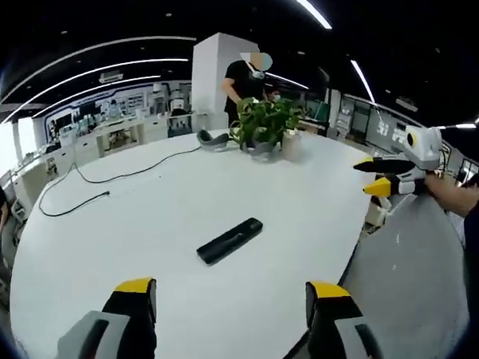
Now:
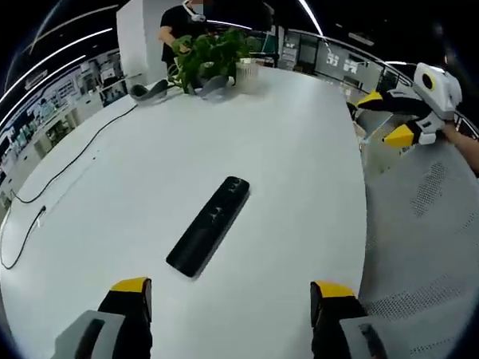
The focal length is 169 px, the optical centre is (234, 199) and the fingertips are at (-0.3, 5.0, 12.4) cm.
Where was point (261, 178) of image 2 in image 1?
[275, 222]
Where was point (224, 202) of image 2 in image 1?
[243, 230]
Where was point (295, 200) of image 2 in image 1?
[292, 241]
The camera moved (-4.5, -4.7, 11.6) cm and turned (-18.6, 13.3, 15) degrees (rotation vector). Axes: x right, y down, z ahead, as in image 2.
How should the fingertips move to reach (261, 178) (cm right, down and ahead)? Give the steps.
Same point in image 1: (275, 222)
Lens distortion: small
Without the rotation = (275, 222) rotated by (18.6, -13.3, -15) degrees = (233, 161)
Disparity in x = 233 − 261 = -28 px
Pixels from centre = 233 − 234 = -1 px
Depth = (focal length × move right − pixels from centre × move ahead) ÷ disparity = (169 × (-4.5) − (-1) × 11.6) ÷ (-28) = (-760.5 − (-11.6)) ÷ (-28) = -748.9 ÷ (-28) = 26.7 cm
Right of the camera ≈ 4.4 cm
Down from the camera ≈ -3.4 cm
Offset = (right, down, depth) − fingertips = (4.4, -3.4, 26.7) − (-0.3, 5.0, 12.4) = (4.7, -8.4, 14.3) cm
Between the fingers? no
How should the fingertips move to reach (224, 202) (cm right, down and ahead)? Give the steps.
Same point in image 1: (243, 230)
Lens distortion: small
Without the rotation = (243, 230) rotated by (18.6, -13.3, -15) degrees = (204, 177)
Disparity in y = 177 − 202 = -25 px
Pixels from centre = 177 − 199 = -22 px
Depth = (focal length × move down − pixels from centre × move ahead) ÷ disparity = (169 × (-4.7) − (-22) × 11.6) ÷ (-25) = (-794.3 − (-255.2)) ÷ (-25) = -539.1 ÷ (-25) = 21.6 cm
Right of the camera = (x − centre x) × depth ÷ focal length = (224 − 234) × 21.6 ÷ 169 = -1.3 cm
Down from the camera = (y − centre y) × depth ÷ focal length = (202 − 199) × 21.6 ÷ 169 = 0.4 cm
Offset = (right, down, depth) − fingertips = (-1.3, 0.4, 21.6) − (-0.3, 5.0, 12.4) = (-1.0, -4.6, 9.2) cm
Between the fingers? no
